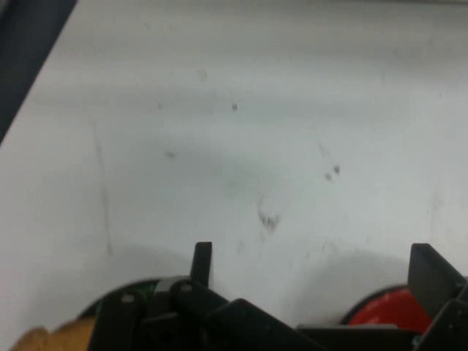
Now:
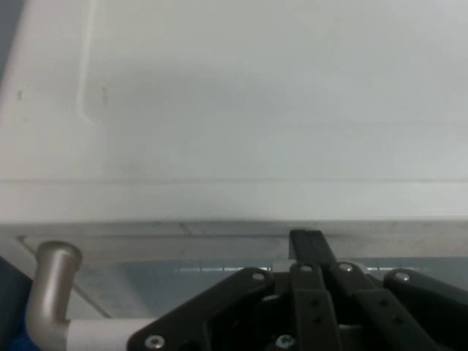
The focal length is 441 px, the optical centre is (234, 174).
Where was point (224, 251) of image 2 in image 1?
out of view
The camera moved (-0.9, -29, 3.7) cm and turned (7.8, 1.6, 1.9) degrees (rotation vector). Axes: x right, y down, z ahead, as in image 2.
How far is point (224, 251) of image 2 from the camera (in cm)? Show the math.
In image 1: out of view, so can't triangulate
Depth by eye ~ 23.0 cm
